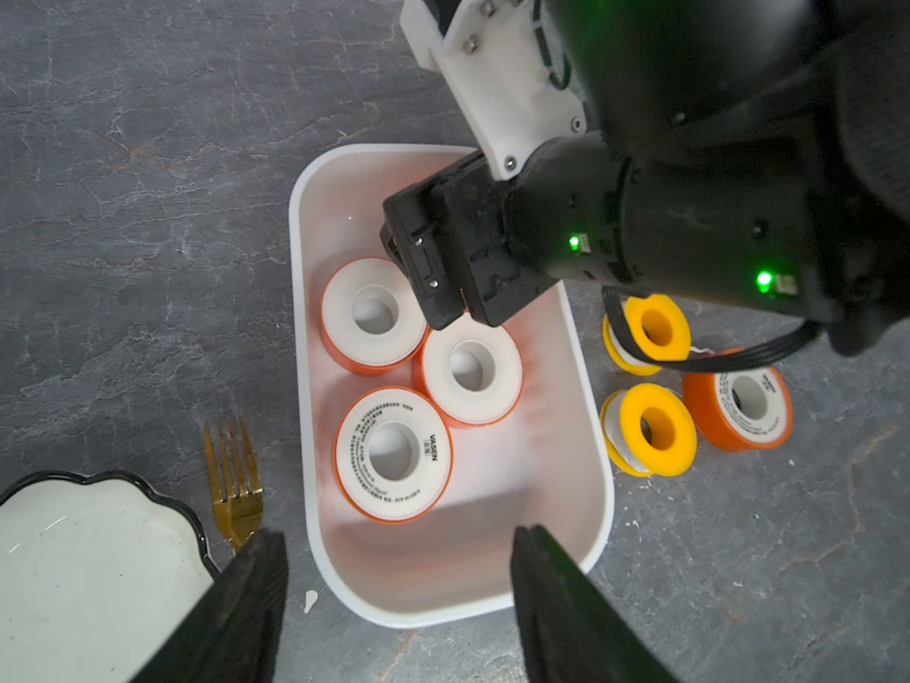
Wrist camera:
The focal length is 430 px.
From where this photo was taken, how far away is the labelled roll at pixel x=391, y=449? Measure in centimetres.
Around 25.7cm.
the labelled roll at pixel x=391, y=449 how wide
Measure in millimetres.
Around 70mm.
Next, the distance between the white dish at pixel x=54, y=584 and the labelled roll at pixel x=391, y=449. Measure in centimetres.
Around 17.9cm.
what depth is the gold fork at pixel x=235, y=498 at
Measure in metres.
Around 0.249m.
